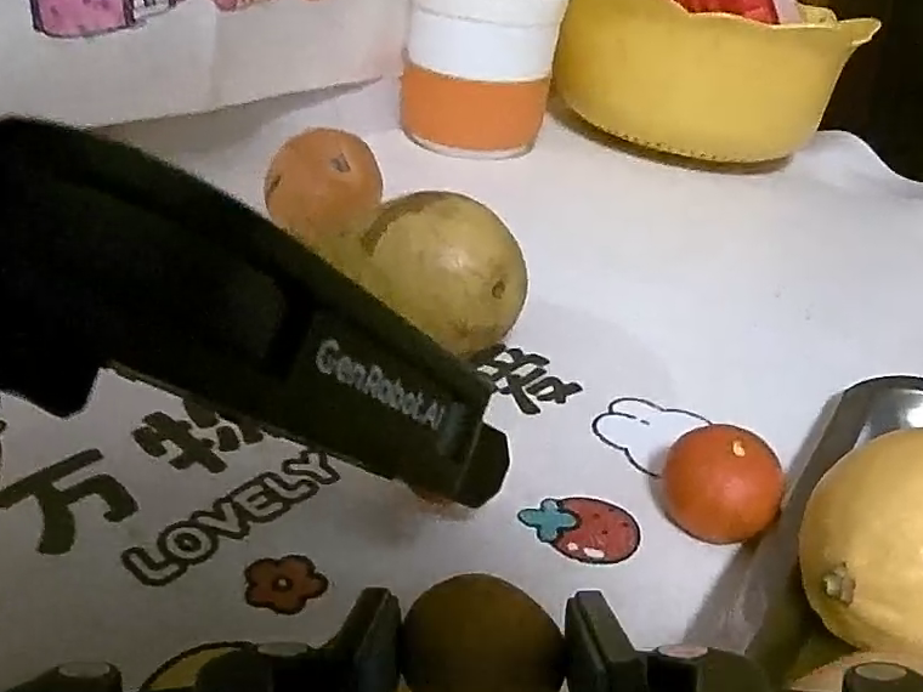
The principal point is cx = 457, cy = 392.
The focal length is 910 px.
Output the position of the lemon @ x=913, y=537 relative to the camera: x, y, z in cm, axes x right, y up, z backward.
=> (9.3, -3.0, -17.8)
